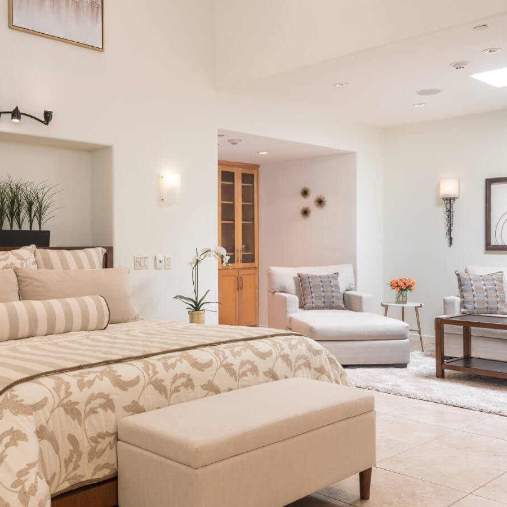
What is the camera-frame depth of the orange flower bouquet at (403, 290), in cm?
601.6
